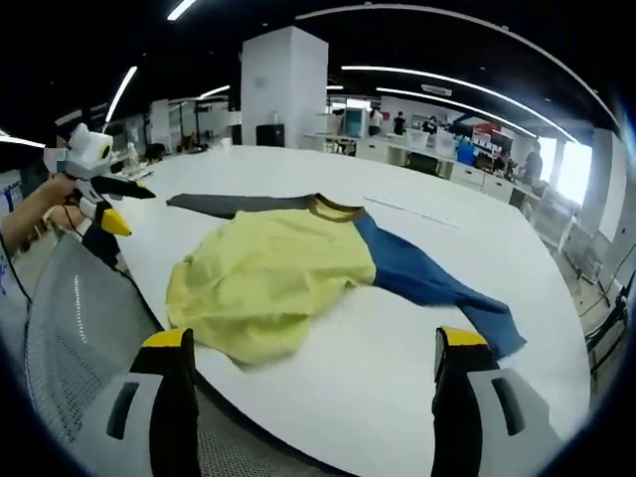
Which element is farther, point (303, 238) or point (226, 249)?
point (303, 238)

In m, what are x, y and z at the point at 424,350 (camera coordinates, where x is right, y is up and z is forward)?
(0.134, -0.135, 0.203)

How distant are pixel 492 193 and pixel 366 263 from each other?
2370 millimetres

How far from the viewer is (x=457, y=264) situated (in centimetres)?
34.5

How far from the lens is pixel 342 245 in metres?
0.363

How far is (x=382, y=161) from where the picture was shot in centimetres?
226.5

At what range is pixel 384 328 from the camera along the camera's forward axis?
23.6cm

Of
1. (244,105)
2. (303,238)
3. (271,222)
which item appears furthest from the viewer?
(244,105)

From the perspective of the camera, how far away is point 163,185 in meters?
0.713

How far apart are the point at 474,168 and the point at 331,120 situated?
6.097 feet

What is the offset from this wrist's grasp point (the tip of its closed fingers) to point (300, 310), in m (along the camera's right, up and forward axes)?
(-0.027, -0.026, 0.103)

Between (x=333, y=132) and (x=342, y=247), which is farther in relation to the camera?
(x=333, y=132)

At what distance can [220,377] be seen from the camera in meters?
0.170

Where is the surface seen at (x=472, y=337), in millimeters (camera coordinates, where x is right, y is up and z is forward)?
(81, -50, 76)

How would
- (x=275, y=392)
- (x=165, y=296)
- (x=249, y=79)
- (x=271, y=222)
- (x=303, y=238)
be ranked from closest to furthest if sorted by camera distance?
(x=275, y=392) → (x=165, y=296) → (x=303, y=238) → (x=271, y=222) → (x=249, y=79)

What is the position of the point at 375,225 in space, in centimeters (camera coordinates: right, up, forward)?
(13.1, 3.0, 43.8)

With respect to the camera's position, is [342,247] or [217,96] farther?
[217,96]

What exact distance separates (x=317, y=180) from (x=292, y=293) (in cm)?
55.3

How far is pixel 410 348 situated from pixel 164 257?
0.431m

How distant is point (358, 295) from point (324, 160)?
0.891 metres

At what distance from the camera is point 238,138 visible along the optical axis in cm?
327.7

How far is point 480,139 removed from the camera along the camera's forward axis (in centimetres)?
474.4

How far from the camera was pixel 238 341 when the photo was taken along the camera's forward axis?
20.1 centimetres

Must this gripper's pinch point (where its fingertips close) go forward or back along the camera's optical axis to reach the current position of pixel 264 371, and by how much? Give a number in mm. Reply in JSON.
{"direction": "forward", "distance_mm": 57}

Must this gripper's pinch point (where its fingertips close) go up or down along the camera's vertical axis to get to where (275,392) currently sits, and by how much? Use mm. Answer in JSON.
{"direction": "down", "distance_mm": 96}

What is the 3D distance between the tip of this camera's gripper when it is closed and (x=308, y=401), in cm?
10.8

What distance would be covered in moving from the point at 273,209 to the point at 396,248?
29.6 centimetres
